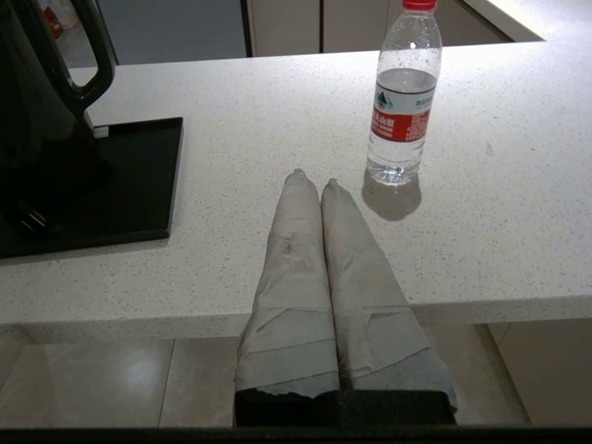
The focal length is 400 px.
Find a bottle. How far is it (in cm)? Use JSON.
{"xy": [403, 105], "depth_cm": 39.8}
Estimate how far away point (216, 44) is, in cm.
173.2
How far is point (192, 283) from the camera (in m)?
0.38
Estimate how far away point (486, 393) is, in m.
1.01
